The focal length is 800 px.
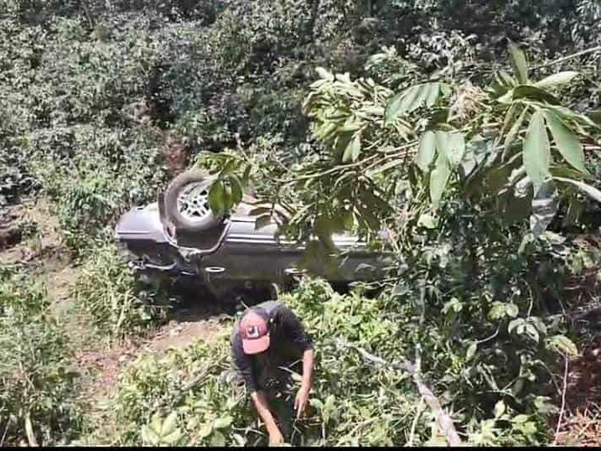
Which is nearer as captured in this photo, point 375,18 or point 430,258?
point 430,258

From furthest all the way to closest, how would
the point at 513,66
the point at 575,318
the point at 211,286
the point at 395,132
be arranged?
1. the point at 211,286
2. the point at 575,318
3. the point at 395,132
4. the point at 513,66

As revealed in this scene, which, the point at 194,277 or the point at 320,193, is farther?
the point at 194,277

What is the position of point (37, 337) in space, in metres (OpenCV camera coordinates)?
(-1.57, 0.67, 4.81)

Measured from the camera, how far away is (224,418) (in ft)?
11.0

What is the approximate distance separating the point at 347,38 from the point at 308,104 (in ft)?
17.4

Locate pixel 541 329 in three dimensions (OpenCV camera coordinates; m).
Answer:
(1.00, 0.43, 3.33)

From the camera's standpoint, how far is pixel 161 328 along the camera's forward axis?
237 inches

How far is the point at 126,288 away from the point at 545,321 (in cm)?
347

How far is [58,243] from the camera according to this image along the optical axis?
7795mm

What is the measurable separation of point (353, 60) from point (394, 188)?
4.64 meters

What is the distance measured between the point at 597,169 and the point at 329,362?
2012 mm

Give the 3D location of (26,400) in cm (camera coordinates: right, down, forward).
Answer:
(-145, 92, 426)

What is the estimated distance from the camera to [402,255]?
431 centimetres

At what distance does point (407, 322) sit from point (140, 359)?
5.10ft

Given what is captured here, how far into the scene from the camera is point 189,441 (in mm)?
3258

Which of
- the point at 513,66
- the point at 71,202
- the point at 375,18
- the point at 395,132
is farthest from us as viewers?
the point at 375,18

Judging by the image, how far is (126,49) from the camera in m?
10.1

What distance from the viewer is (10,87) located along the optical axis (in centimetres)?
1059

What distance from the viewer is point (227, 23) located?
30.9ft

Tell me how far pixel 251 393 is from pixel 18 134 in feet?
22.9

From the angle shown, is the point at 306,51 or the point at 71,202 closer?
the point at 71,202

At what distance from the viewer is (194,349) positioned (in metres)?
4.50
